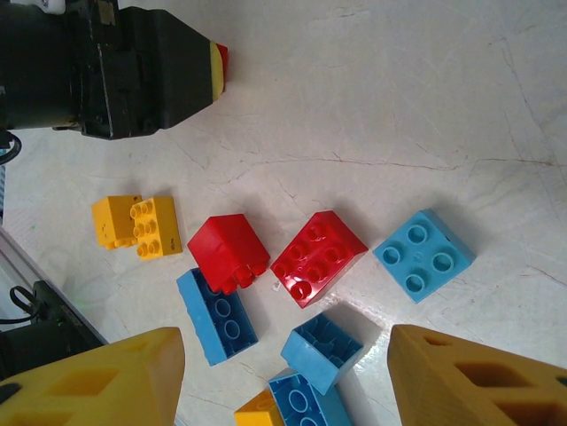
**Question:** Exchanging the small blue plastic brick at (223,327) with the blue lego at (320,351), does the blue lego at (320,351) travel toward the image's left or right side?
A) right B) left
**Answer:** B

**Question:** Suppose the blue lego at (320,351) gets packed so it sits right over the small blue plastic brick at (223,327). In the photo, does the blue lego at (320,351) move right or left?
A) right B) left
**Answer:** B

